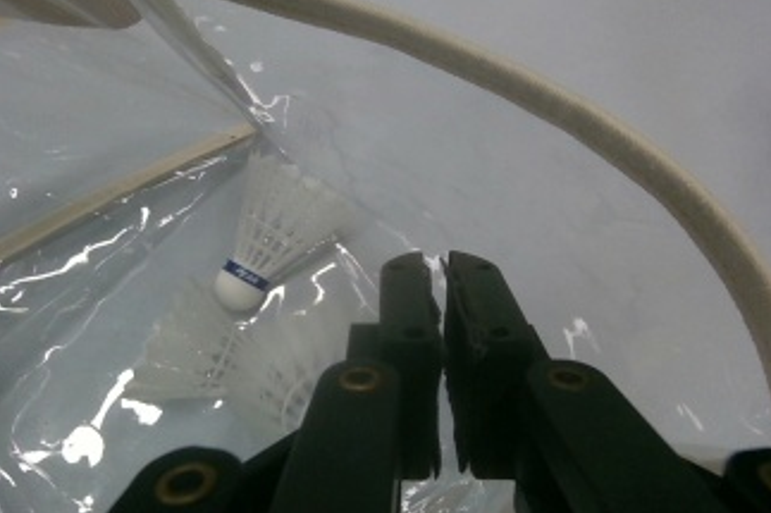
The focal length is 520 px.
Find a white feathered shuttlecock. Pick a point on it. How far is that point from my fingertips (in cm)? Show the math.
Where the fingertips would meet: at (429, 299), depth ≈ 11.4 cm
White feathered shuttlecock: at (278, 366), depth ≈ 28.2 cm
Forward = object depth - fingertip depth = 28.2 - 11.4 = 16.8 cm
Right of the fingertips ≈ -6.8 cm
Down from the fingertips ≈ 4.8 cm
Distance = √(forward² + right² + down²) = √(16.8² + (-6.8)² + 4.8²) = 18.7 cm
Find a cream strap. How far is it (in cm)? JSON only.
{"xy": [540, 94], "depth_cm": 11.0}
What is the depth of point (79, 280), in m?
0.269
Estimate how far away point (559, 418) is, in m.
0.064
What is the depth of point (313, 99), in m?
0.336
